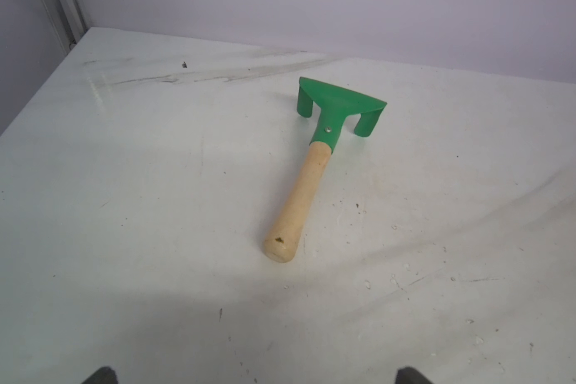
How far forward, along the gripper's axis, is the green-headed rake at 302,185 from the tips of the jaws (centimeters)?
~12 cm
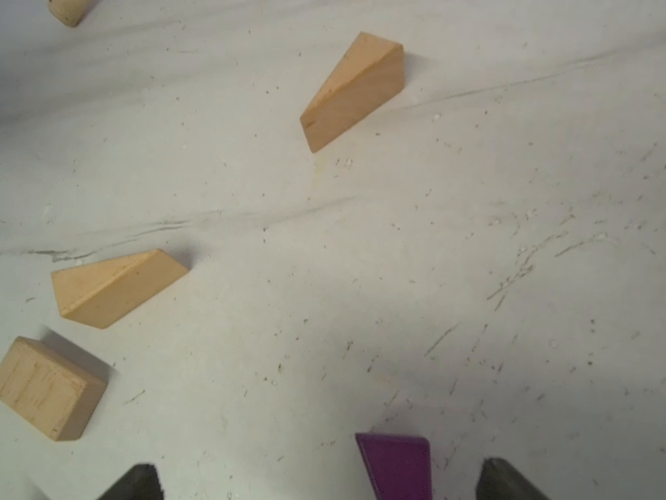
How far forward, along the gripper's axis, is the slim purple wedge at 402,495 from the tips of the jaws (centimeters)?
~2 cm
